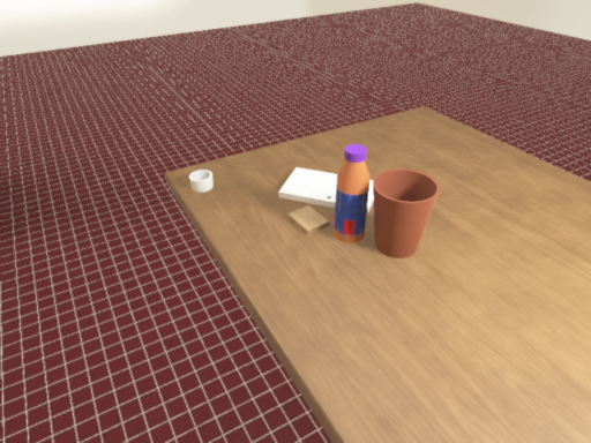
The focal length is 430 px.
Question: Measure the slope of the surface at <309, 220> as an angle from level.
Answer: About 0 deg

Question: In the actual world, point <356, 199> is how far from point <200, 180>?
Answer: About 12.0in

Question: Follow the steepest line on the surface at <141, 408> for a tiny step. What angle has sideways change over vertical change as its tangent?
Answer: About 90 deg

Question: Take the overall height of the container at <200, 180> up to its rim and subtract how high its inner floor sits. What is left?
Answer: About 0.7in

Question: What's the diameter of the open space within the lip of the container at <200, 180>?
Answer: About 1.4in

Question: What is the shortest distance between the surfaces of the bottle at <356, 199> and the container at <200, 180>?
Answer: About 9.8in

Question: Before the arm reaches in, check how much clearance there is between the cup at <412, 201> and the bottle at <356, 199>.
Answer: About 0.2in

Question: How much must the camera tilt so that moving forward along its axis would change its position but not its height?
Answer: About 36 deg

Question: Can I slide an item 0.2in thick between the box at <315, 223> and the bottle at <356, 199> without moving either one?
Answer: Yes

